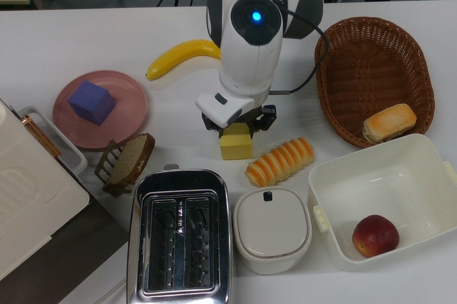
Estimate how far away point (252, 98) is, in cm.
67.6
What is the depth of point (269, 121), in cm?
82.0
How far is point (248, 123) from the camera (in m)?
0.80
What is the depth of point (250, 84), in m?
0.64
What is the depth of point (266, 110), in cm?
80.4
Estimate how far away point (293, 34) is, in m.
0.68
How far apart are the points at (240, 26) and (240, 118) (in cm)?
21.6
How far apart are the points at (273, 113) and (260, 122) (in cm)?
5.1
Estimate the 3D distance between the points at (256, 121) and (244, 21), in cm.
31.1
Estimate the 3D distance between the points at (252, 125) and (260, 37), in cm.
27.6
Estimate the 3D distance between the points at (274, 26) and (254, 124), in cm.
28.0
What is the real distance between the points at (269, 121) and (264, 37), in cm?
27.1
